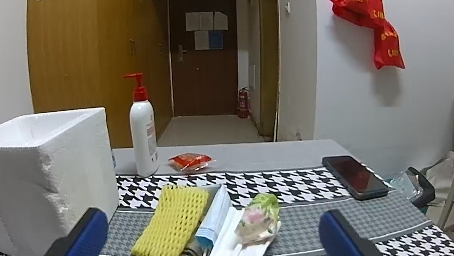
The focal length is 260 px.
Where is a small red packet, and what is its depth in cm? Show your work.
Pixel: (188, 162)
Opposite edges: (172, 166), (210, 157)
Span in the image = sqrt((210 - 172)^2 + (166 - 157)^2) = 39 px
Physical span ≈ 8.1 cm
Distance from the camera = focal length * physical span / span in the image = 260 * 8.1 / 39 = 54.0 cm
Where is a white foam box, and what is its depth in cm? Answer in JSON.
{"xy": [33, 173], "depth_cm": 20.6}
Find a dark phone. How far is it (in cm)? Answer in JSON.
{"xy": [361, 183], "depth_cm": 39.7}
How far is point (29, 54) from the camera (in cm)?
135.2
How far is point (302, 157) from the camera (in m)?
0.555
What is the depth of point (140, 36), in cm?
224.8
